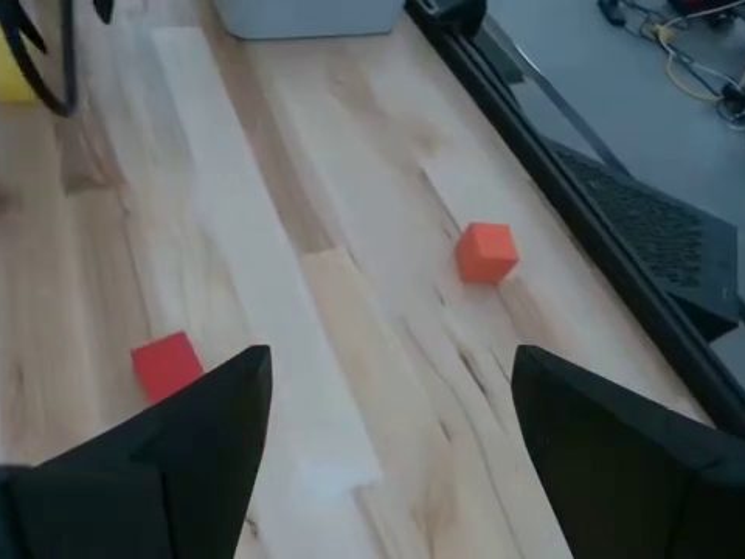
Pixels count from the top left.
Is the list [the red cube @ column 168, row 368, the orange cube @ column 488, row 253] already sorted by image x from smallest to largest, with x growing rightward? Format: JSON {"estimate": "yes"}
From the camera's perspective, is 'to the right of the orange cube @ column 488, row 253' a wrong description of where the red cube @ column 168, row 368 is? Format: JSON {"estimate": "yes"}
